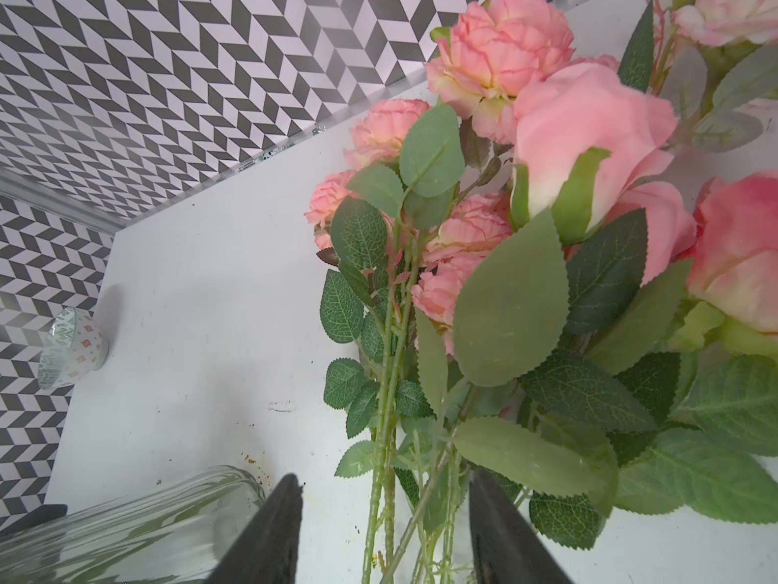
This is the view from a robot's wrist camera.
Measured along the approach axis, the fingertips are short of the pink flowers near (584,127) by 7.6 centimeters.
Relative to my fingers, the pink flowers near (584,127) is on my right.
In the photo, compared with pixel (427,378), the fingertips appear lower.
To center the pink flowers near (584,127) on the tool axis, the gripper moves 8.2 centimeters to the right and 8.5 centimeters up.
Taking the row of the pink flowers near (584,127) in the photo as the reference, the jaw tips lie below it.
